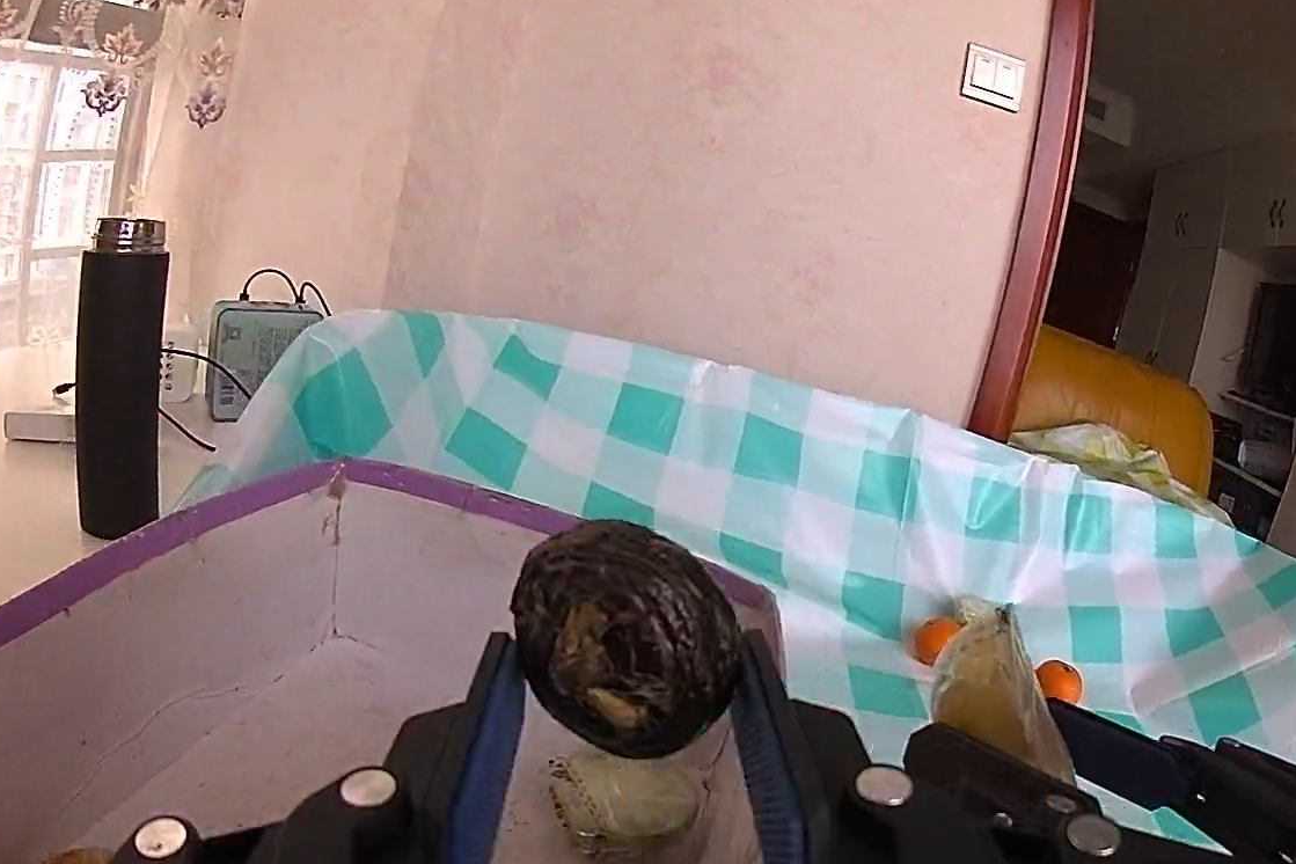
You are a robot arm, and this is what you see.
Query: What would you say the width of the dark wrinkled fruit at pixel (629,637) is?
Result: 0.034 metres
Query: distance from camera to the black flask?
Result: 0.359 metres
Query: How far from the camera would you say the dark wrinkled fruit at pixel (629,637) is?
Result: 0.108 metres
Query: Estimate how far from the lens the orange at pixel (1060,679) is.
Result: 0.476 metres
